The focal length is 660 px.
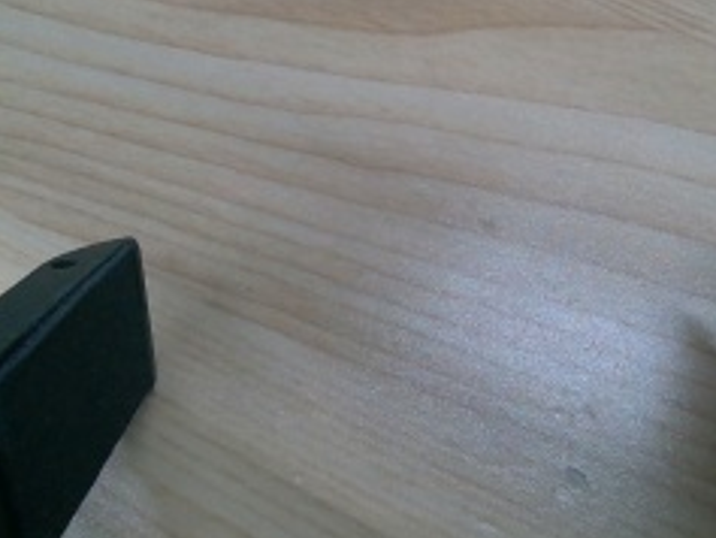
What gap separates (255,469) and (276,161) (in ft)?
0.166

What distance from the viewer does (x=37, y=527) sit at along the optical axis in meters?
0.065

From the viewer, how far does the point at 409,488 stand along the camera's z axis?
0.090 m

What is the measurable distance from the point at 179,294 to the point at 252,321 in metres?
0.013

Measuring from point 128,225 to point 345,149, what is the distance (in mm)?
38

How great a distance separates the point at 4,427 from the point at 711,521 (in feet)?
0.280

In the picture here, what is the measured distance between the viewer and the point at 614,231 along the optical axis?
105mm

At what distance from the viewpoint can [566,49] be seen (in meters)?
0.121

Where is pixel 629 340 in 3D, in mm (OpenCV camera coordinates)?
(41, 11, 97)

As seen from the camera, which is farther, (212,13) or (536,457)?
(212,13)

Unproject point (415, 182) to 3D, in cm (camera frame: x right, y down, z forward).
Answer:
(1.0, -1.5, 11.0)

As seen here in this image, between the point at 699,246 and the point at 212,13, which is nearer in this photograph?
the point at 699,246

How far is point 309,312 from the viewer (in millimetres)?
102

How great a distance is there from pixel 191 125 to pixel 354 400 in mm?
57

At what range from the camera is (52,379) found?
0.218ft

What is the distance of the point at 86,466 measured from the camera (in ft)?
0.242

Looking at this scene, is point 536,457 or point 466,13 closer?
point 536,457

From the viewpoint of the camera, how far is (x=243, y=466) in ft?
0.304

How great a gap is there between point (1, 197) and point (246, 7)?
0.187ft

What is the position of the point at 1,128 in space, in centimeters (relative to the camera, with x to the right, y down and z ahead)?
(-6.3, -2.5, 11.9)

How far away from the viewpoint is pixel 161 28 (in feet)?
0.417
